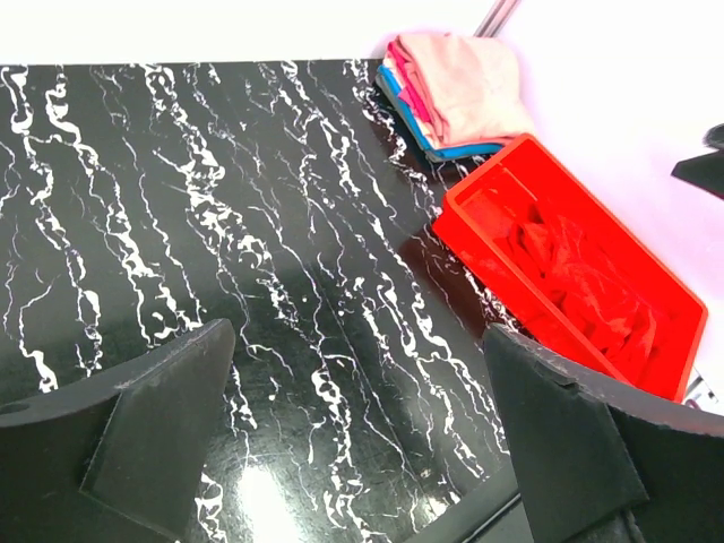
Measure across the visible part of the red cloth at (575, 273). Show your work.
Actual size ≈ 27.5 cm
Endpoints: (524, 220), (651, 353)
Size in pixels = √((651 − 524)² + (353 − 220)²) = 184 px
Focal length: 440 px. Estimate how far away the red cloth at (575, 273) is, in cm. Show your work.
Distance from the camera = focal length × actual size ÷ size in pixels = 440 × 27.5 ÷ 184 = 65.8 cm
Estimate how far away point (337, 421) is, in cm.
49.0
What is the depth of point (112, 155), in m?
0.535
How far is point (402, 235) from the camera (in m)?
0.656
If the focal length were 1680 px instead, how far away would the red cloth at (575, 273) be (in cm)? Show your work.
Distance from the camera = focal length × actual size ÷ size in pixels = 1680 × 27.5 ÷ 184 = 251.1 cm
